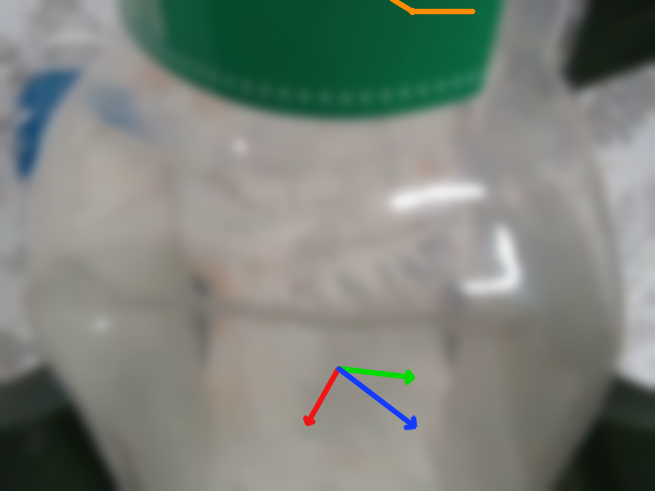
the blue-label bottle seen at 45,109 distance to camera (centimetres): 28.2
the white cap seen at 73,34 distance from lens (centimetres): 30.5
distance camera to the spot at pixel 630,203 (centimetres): 35.8
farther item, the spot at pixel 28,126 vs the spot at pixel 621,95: spot at pixel 621,95
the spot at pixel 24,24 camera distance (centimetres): 34.7
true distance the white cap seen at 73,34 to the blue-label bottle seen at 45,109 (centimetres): 4.9
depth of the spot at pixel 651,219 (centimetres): 35.8
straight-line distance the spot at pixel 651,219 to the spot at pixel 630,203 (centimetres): 1.5
